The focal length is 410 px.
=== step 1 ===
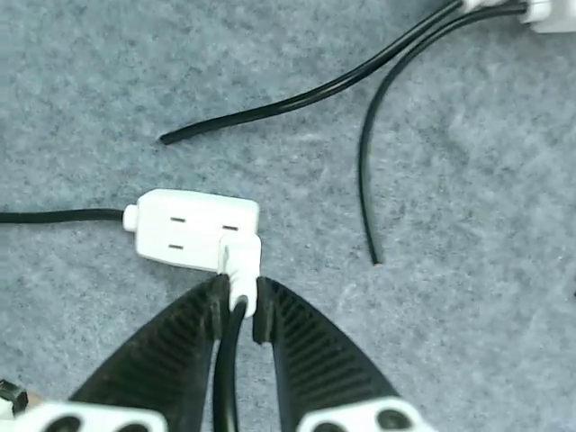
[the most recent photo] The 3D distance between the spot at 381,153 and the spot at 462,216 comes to five centimetres.
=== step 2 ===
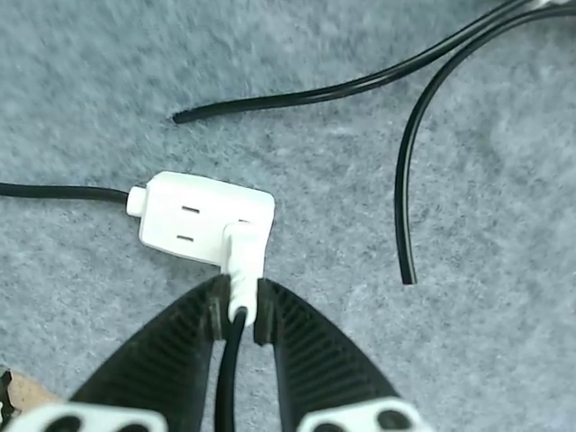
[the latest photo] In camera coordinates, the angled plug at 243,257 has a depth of fourteen centimetres.
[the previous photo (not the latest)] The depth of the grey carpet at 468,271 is nineteen centimetres.
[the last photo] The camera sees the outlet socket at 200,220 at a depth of sixteen centimetres.
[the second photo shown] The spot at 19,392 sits twenty centimetres from the camera.
